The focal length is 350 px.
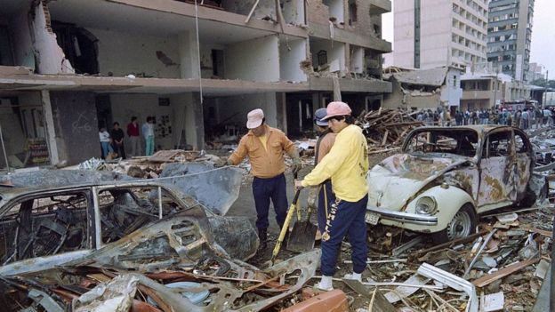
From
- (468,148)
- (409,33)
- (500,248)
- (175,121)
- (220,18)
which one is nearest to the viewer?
(500,248)

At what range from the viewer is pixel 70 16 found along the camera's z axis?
11.5 m

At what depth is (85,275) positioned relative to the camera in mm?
2605

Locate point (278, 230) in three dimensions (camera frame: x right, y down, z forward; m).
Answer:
(0.02, 1.22, 5.67)

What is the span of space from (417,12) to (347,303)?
71.5 meters

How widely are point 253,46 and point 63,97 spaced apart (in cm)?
895

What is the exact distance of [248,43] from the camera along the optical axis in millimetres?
17016

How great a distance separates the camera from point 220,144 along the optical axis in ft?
51.8

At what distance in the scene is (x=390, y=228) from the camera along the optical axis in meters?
4.55

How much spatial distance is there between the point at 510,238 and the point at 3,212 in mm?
5583

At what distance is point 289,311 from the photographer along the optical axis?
2086 millimetres

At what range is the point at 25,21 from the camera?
10.1 metres

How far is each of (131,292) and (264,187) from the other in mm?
2751

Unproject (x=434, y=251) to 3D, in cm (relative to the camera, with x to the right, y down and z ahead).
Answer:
(194, 118, 431)

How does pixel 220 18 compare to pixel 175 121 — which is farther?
pixel 175 121

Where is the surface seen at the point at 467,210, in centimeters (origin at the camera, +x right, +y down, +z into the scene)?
(256, 73, 470)

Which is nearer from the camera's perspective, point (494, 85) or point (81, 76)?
point (81, 76)

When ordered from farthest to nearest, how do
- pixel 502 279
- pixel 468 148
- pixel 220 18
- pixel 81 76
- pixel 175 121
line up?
pixel 175 121
pixel 220 18
pixel 81 76
pixel 468 148
pixel 502 279

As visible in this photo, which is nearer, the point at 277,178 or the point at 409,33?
the point at 277,178

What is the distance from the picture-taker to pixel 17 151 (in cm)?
1126

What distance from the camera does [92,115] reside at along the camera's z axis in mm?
11250

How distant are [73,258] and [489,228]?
5.21 metres

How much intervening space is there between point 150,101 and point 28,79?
6652 millimetres
